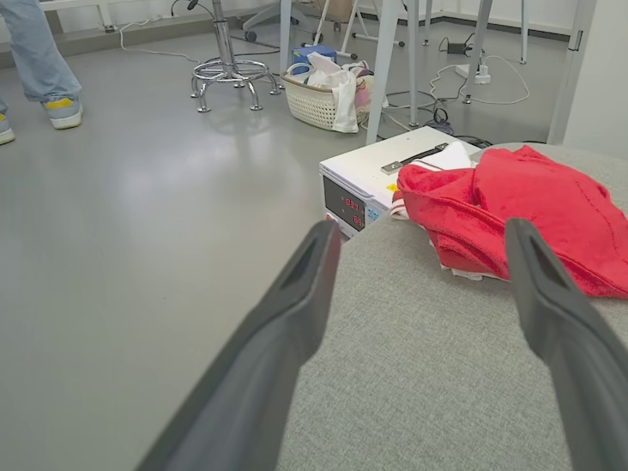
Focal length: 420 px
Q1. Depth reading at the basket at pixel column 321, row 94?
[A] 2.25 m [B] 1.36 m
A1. [B]

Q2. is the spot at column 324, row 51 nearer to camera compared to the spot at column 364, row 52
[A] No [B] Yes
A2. [B]

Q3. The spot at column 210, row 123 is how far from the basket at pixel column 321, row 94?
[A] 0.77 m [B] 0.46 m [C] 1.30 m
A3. [B]

